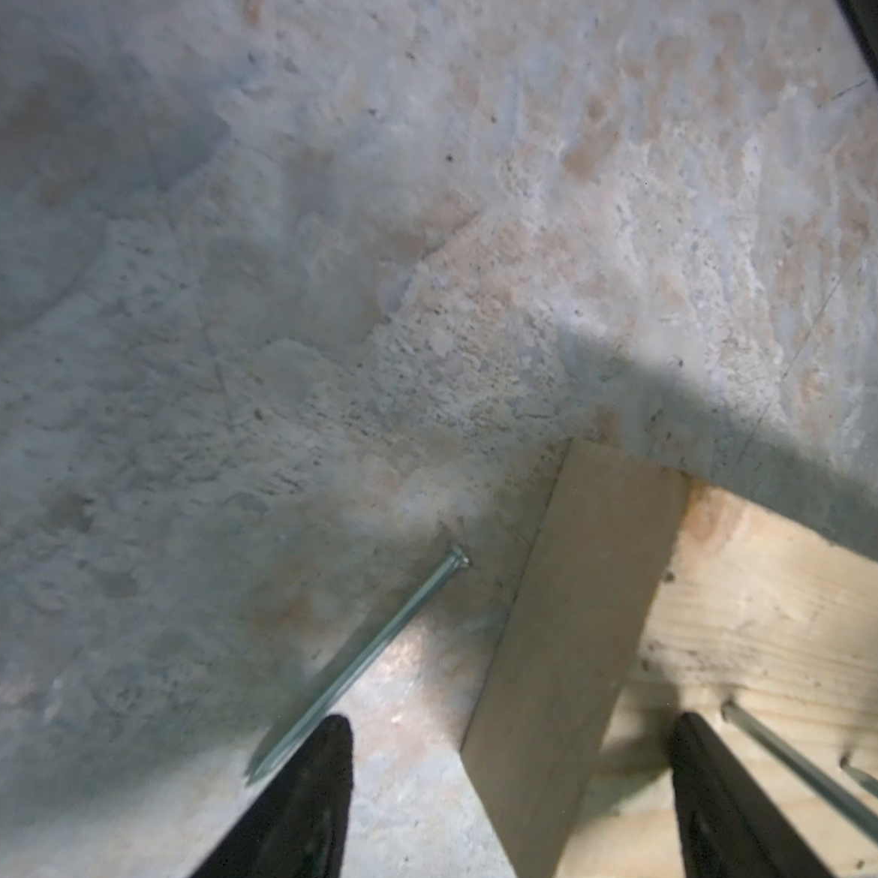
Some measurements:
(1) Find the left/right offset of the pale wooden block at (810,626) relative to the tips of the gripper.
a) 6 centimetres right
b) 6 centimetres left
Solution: a) 6 centimetres right
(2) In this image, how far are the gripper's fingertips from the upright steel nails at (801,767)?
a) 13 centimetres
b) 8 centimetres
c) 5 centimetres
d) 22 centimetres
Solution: c) 5 centimetres
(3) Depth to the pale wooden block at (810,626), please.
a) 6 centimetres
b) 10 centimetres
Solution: b) 10 centimetres
